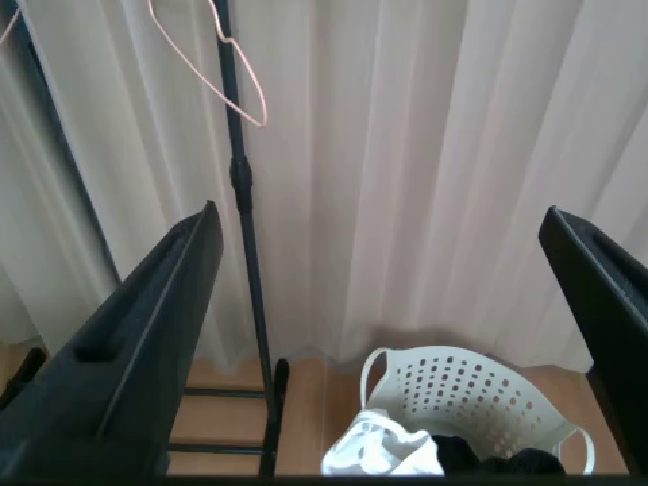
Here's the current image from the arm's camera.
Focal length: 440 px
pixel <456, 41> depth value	28.7 inches
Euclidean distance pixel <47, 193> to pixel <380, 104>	29.7 inches
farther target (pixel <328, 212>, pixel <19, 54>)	Pixel <328, 212>
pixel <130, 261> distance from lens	43.1 inches
